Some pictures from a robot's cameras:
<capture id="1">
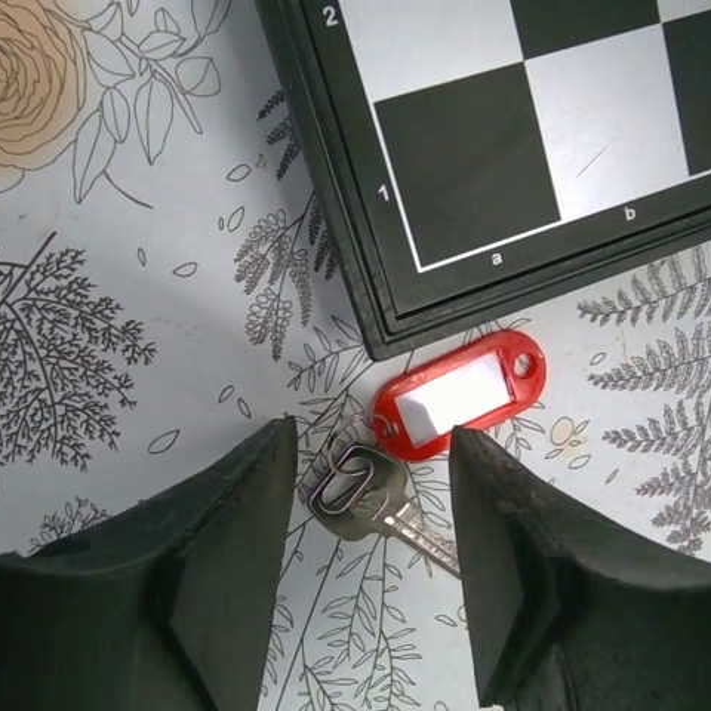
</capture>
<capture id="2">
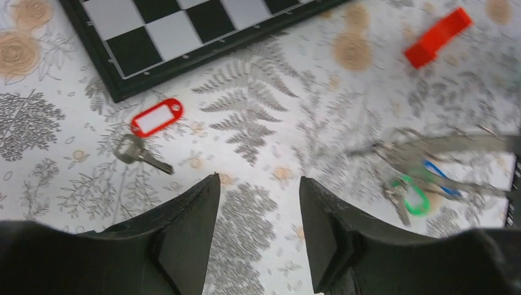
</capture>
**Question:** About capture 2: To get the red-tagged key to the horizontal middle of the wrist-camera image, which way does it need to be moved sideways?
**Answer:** Right

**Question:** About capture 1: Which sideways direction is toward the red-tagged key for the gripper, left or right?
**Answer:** Right

